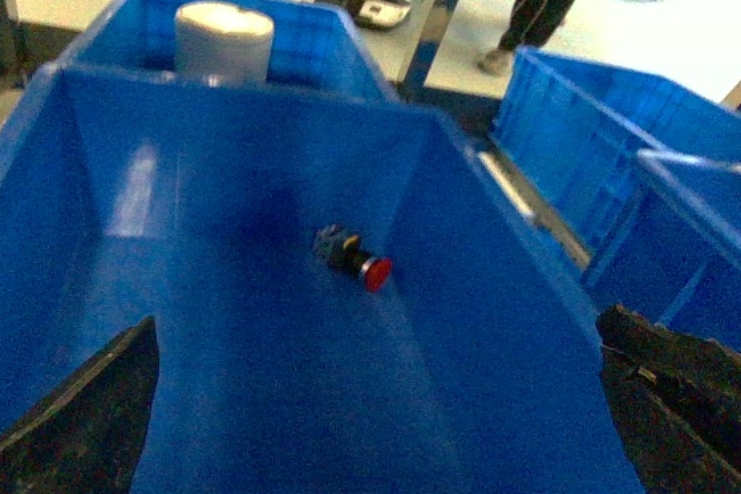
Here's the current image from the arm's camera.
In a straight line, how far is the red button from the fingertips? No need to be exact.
Around 44 centimeters to the red button.
